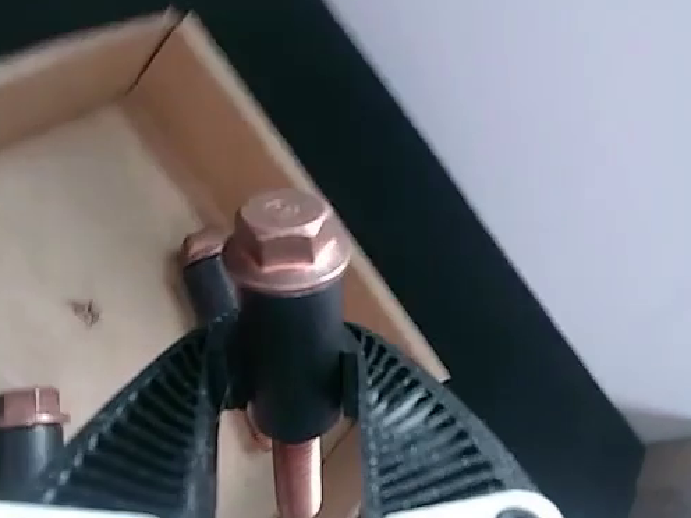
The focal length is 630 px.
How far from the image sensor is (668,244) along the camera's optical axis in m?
0.29

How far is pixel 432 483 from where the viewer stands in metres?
0.09

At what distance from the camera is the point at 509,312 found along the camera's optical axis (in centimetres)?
33.2

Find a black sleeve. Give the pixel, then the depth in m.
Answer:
[290, 364], 0.118 m

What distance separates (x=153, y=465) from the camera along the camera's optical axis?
92 millimetres

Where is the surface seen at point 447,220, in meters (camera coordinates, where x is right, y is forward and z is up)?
(0.053, 0.328, 0.020)

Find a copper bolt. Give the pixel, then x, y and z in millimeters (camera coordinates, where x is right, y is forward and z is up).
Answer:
(287, 241), at (-10, 106, 3)

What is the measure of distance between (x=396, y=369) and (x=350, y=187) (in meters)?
0.19

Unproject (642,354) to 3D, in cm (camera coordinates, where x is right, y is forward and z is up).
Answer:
(14.9, 33.1, -4.7)

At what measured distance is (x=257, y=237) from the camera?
0.348 ft

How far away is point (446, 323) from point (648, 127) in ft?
0.39

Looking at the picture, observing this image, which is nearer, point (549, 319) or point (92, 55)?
point (92, 55)

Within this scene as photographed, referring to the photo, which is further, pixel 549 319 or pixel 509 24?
pixel 549 319

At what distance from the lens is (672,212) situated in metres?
0.28

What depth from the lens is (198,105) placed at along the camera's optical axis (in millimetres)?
211

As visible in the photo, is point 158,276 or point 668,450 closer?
point 158,276

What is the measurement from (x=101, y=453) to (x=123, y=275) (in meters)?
0.12

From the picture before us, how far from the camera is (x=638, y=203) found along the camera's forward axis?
291 millimetres

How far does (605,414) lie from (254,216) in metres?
0.30
